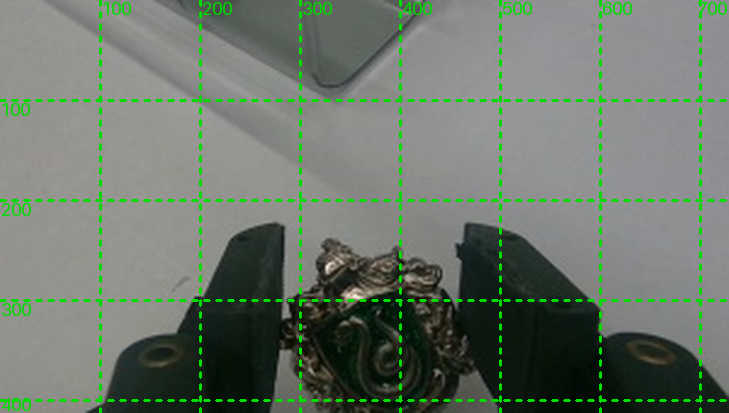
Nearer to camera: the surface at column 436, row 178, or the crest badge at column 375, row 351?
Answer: The crest badge at column 375, row 351.
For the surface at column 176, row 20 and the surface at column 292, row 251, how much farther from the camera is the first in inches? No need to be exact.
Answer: 2 inches.
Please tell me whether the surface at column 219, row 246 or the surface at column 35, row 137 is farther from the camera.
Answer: The surface at column 35, row 137.
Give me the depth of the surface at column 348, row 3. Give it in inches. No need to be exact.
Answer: 6 inches.
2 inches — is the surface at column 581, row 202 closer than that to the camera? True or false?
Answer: False.
